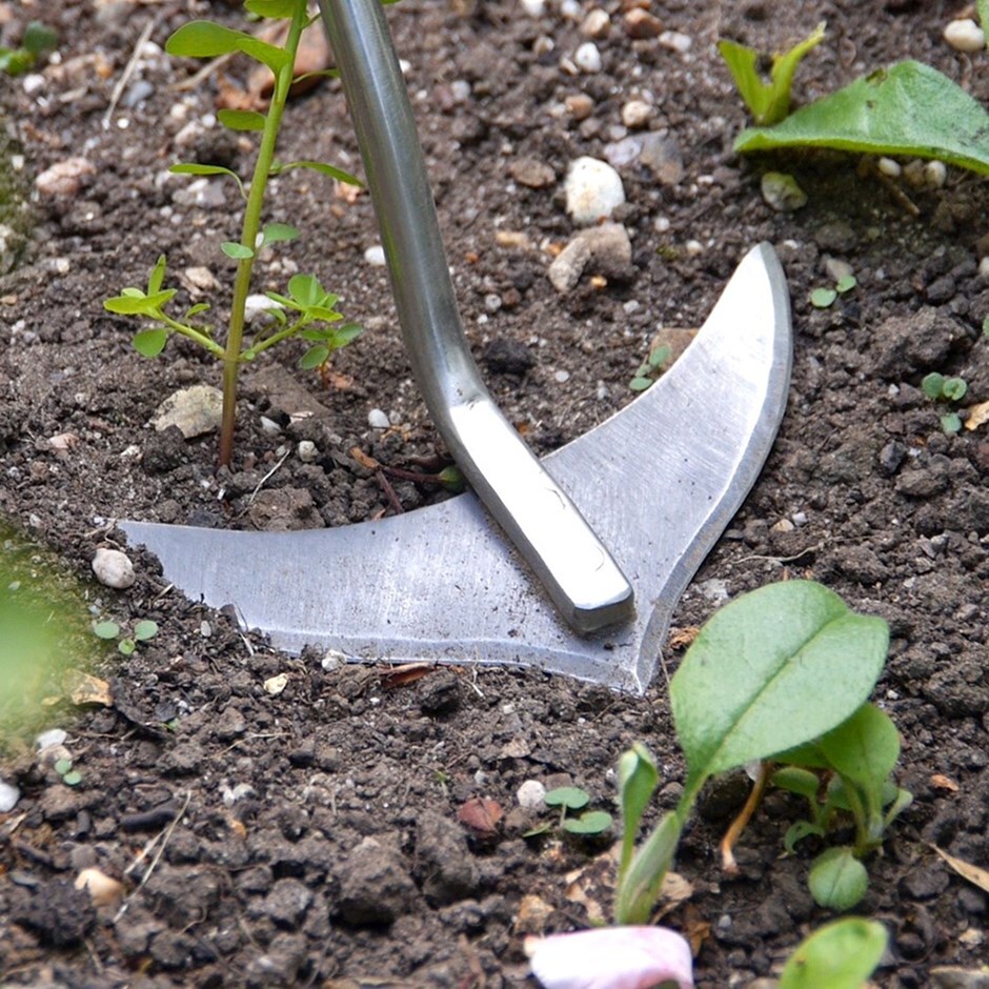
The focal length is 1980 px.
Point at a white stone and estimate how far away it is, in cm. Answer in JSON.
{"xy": [190, 411], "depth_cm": 52.9}
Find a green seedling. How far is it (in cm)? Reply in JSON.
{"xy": [747, 707], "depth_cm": 41.0}
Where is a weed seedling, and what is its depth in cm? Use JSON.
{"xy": [569, 806], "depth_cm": 43.9}
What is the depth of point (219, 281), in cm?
57.1
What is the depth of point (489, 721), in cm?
46.2
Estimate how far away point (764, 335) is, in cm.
53.3
